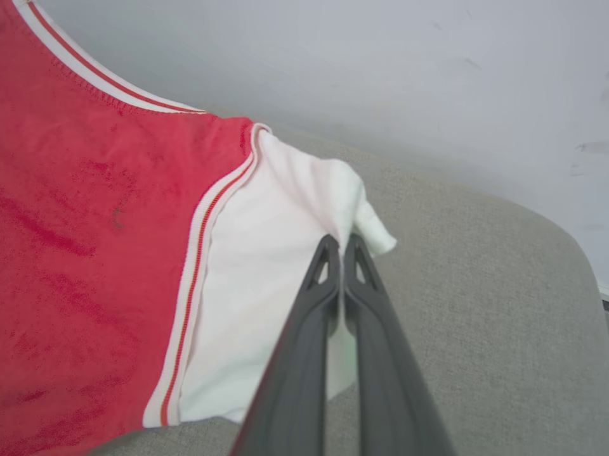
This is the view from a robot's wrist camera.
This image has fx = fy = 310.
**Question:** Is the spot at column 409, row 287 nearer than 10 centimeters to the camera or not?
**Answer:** No

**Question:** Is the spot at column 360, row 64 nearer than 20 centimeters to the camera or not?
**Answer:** No

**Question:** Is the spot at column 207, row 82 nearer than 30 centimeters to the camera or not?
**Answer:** No

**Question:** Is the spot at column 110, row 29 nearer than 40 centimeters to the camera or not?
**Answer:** No

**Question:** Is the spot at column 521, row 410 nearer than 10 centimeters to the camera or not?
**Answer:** No

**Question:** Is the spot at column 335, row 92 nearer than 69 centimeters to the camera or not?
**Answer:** Yes

